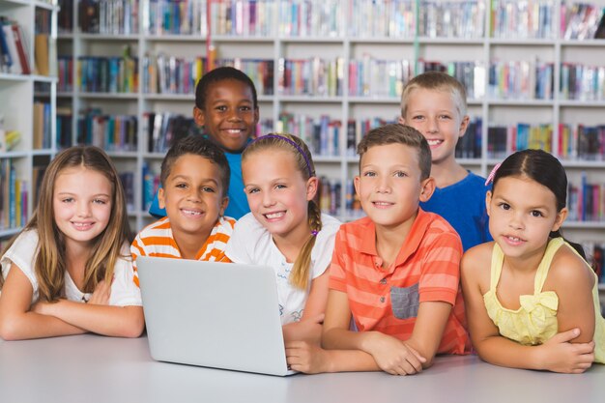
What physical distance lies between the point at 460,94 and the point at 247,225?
859 mm

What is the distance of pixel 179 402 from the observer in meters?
1.36

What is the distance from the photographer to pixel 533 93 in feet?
17.3

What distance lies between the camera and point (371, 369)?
1559 mm

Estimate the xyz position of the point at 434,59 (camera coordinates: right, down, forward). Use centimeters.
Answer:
(86, -93, 550)

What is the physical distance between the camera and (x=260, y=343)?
150 centimetres

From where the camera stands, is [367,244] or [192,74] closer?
[367,244]

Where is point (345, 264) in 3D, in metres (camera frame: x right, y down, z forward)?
(0.09, 0.13, 1.79)

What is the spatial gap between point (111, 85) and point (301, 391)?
4493mm

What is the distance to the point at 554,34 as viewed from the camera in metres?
5.22

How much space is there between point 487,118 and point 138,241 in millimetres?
3713

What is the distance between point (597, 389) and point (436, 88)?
119cm

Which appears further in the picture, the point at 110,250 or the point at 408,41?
the point at 408,41

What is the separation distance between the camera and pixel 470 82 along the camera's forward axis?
209 inches

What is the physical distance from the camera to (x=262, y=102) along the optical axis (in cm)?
555

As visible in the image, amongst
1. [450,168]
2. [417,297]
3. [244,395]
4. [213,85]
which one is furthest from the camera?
[213,85]

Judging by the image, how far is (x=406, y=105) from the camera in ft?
8.21

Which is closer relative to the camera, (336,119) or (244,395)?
(244,395)

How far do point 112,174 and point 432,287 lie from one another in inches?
34.7

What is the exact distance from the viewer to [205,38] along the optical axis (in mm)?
5484

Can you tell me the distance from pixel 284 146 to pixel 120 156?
150 inches

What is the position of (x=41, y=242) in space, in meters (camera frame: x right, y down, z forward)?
(-0.62, 0.10, 2.01)

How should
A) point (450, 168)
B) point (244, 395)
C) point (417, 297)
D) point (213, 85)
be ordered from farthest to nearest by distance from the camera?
point (213, 85)
point (450, 168)
point (417, 297)
point (244, 395)
